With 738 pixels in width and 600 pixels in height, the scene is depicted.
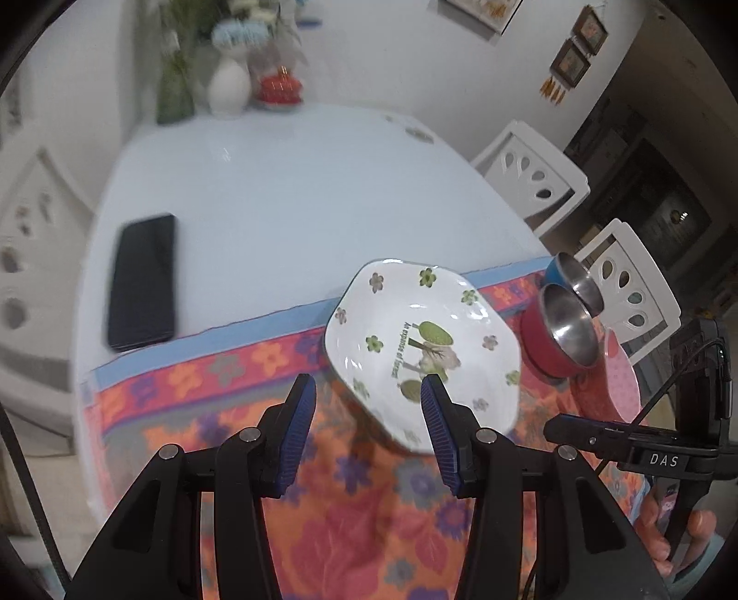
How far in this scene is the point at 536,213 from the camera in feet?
2.297

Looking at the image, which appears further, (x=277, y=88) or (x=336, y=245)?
(x=277, y=88)

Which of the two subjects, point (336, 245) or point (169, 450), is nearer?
point (169, 450)

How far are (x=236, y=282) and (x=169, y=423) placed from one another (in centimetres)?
14.6

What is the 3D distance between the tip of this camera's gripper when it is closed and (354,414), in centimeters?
9.5

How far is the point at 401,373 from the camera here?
24.0cm

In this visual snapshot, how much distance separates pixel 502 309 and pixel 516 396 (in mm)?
143

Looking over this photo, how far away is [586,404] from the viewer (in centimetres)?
27.9

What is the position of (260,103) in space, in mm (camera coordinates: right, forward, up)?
(-235, 476, 454)

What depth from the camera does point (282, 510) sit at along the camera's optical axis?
6.10 inches

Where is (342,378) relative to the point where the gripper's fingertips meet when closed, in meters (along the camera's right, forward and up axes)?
(-0.016, 0.062, -0.014)

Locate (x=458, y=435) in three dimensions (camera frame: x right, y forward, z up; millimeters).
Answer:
(28, 76, -38)

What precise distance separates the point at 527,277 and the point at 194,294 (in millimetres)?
460

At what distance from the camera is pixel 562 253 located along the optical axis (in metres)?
0.370

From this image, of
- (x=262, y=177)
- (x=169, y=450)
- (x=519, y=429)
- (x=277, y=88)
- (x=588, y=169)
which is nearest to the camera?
(x=169, y=450)

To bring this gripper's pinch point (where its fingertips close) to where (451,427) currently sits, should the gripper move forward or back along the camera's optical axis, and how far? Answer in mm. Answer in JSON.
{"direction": "back", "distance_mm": 50}

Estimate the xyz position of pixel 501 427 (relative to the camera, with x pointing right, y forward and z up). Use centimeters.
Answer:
(11.3, 20.3, -10.0)

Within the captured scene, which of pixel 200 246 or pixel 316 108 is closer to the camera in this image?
pixel 200 246

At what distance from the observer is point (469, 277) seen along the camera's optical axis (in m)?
0.354

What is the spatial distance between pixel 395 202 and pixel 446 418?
14.90 inches

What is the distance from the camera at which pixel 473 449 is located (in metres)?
0.071

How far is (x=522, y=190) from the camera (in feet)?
2.394

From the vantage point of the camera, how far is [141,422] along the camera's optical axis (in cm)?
15.1

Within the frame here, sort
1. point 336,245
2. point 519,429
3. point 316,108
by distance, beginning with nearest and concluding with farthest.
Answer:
point 519,429 → point 336,245 → point 316,108

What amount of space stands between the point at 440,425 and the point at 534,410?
26.0 centimetres

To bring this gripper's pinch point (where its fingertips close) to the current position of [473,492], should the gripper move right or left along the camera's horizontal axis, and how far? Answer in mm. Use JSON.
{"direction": "right", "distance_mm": 29}

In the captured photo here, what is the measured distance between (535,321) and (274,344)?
10.72 inches
